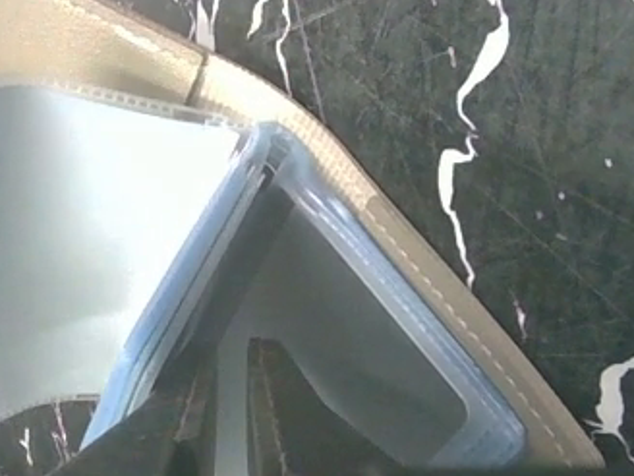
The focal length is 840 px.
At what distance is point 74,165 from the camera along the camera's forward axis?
16.2 centimetres

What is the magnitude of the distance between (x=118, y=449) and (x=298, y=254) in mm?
68

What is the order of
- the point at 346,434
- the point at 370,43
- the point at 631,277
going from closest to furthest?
the point at 346,434 → the point at 631,277 → the point at 370,43

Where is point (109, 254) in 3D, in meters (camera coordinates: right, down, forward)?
(-0.043, 0.003, 0.170)

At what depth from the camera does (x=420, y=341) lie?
141 mm

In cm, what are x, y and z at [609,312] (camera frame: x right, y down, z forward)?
(4.1, 1.1, 12.2)

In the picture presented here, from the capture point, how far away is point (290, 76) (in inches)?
6.15

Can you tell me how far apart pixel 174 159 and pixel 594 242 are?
0.246 feet

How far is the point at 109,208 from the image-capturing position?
0.17 metres

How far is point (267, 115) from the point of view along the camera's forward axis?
0.16 metres

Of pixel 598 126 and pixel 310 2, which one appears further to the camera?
pixel 310 2

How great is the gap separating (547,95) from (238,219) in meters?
0.06

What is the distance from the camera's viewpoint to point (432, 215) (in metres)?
0.14

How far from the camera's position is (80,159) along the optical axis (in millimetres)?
162

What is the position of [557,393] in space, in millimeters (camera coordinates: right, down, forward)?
(36, 24, 131)

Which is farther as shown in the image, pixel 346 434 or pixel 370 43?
pixel 370 43

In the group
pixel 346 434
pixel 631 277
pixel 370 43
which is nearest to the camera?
pixel 346 434

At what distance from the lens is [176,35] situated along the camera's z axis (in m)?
0.17

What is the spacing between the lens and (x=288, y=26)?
0.15m

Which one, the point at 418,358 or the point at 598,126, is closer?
the point at 598,126

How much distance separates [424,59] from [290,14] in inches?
1.21

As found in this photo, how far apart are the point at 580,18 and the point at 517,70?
0.01 meters
